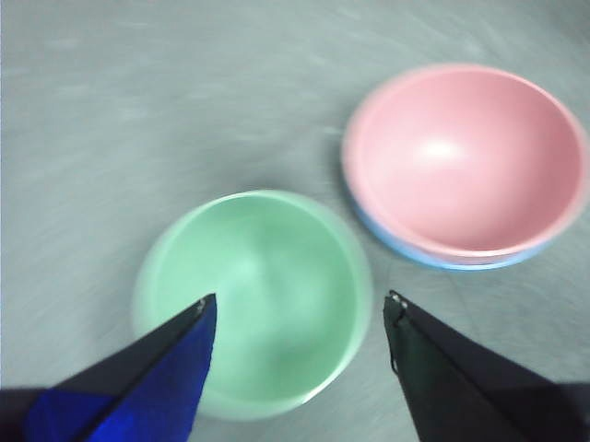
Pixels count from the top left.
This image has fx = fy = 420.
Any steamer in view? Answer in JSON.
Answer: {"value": false}
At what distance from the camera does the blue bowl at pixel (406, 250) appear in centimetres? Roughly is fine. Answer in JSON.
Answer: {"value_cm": 31}
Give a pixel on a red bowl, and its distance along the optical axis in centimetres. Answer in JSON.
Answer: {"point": [465, 161], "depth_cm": 36}
